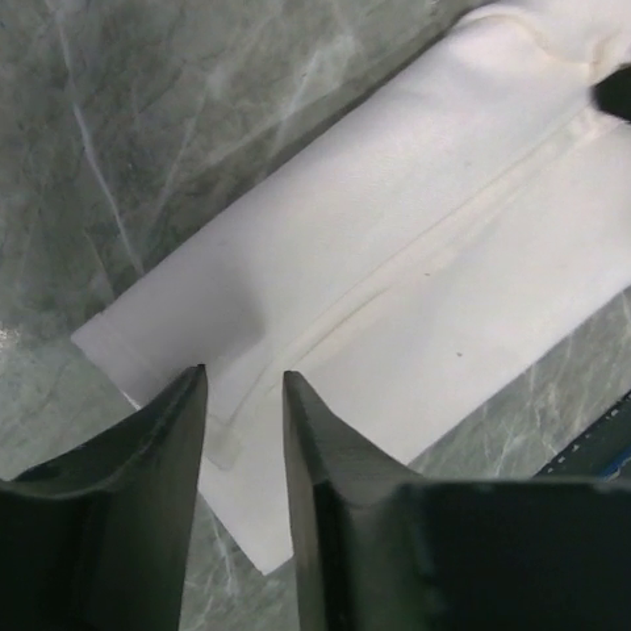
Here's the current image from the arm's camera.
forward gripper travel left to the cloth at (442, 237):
7.7 cm
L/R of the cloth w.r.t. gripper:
Right
